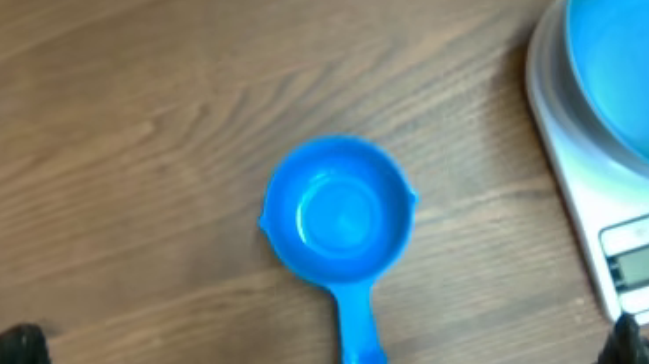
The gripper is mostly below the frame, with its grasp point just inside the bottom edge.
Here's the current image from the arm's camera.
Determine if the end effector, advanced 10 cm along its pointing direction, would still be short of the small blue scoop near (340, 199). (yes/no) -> Yes.
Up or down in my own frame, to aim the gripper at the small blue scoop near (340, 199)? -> Down.
